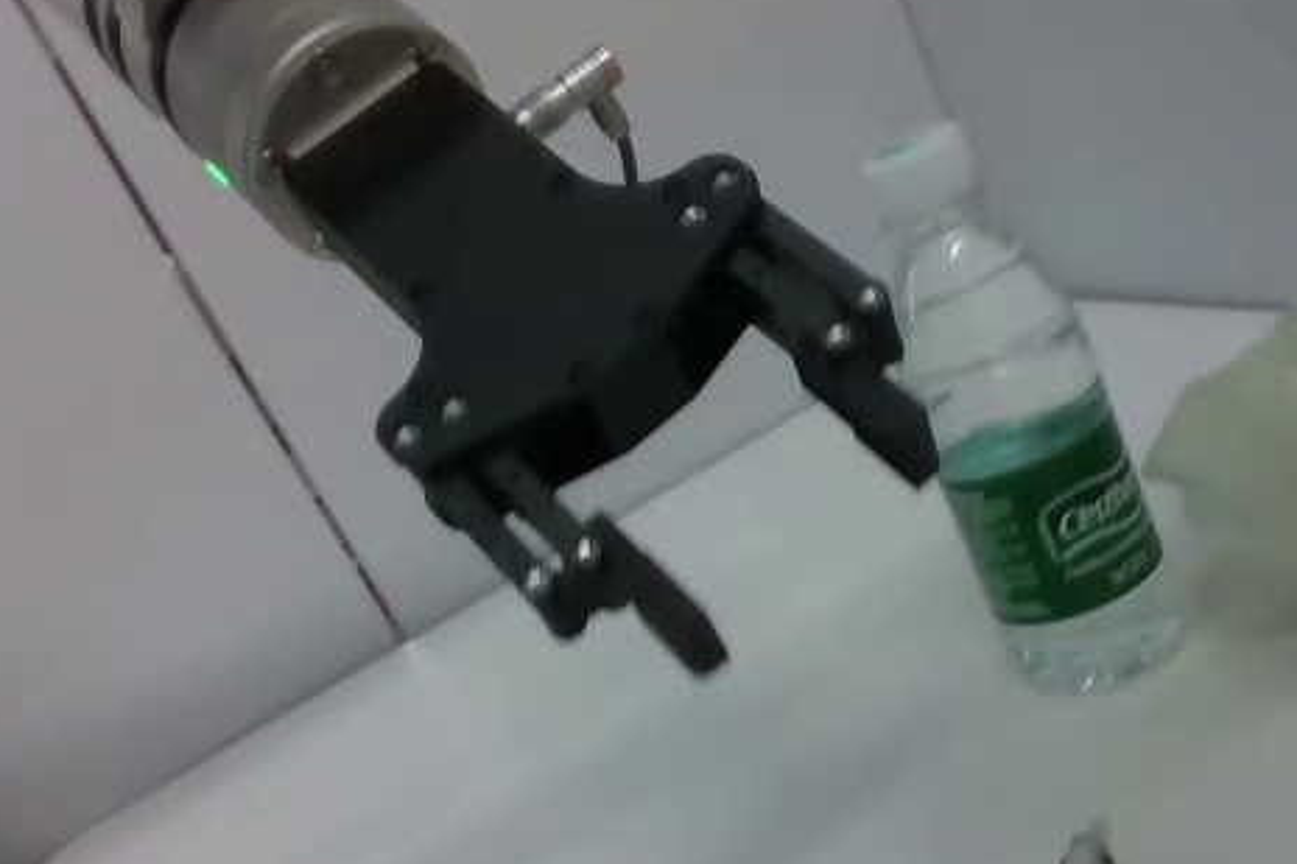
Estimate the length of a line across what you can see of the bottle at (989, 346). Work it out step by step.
True size ~ 18.2 cm
Edges: (912, 139), (1115, 683)
Size in the image = sqrt((1115 - 912)**2 + (683 - 139)**2) = 581 px
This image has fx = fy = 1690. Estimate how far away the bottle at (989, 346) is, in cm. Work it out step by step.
Distance from the camera = focal length * true size / size in the image = 1690 * 18.2 / 581 = 52.9 cm
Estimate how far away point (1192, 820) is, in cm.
46.7
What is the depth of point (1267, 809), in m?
0.456
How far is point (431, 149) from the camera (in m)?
0.391
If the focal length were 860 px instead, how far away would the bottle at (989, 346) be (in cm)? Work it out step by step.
Distance from the camera = focal length * true size / size in the image = 860 * 18.2 / 581 = 26.9 cm
